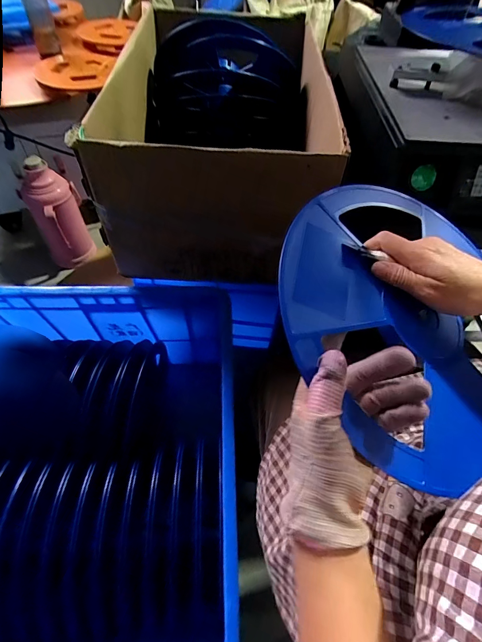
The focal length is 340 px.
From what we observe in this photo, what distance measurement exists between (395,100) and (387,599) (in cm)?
63.6

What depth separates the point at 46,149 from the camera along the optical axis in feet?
3.887

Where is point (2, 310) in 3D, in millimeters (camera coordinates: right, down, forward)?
(-489, -21, 701)

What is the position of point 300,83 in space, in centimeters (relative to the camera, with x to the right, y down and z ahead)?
(14.4, -56.8, 81.9)

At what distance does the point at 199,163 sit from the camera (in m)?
0.464

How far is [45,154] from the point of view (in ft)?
3.926

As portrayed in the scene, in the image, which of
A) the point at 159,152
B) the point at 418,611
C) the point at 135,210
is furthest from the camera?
the point at 135,210

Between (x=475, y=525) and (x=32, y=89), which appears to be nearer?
(x=475, y=525)

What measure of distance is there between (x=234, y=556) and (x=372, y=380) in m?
0.360

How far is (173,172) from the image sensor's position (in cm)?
47.7

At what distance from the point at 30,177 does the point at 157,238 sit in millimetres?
787

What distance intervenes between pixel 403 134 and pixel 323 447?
440 millimetres

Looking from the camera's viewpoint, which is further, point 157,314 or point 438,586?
point 157,314

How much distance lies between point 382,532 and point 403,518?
2.4 centimetres

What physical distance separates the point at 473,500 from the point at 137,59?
86.2 centimetres

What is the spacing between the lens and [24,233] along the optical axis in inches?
56.37

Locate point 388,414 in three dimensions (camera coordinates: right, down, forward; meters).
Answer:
(0.118, 0.075, 0.273)

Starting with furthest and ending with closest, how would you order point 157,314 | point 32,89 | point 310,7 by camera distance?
point 310,7 > point 32,89 > point 157,314

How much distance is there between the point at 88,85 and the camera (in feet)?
3.436

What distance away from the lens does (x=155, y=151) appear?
456 millimetres

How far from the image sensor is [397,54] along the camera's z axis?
653 mm

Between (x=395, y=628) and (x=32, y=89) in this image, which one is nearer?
(x=395, y=628)

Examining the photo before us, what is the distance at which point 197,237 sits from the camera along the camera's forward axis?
57.4 cm
